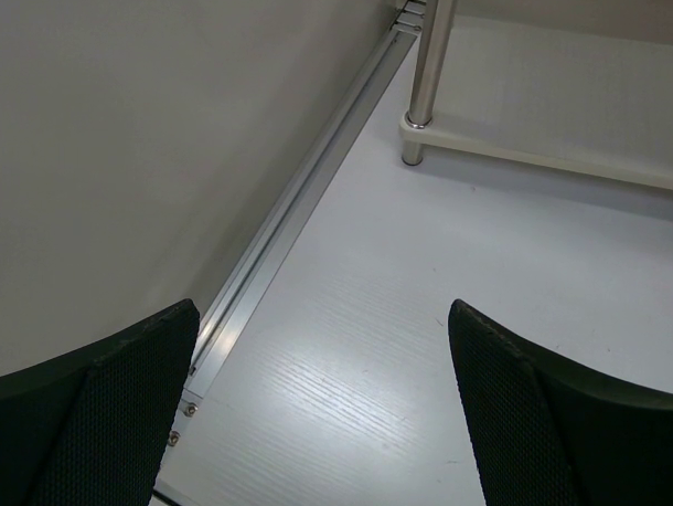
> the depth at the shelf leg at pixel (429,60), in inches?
15.2 inches
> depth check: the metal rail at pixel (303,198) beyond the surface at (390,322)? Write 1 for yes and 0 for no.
1
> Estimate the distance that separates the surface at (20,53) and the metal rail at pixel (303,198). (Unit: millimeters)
320 millimeters
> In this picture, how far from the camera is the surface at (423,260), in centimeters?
46.5 centimeters
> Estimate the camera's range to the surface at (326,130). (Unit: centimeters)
55.8 centimeters
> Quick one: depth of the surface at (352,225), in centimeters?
48.6 centimeters
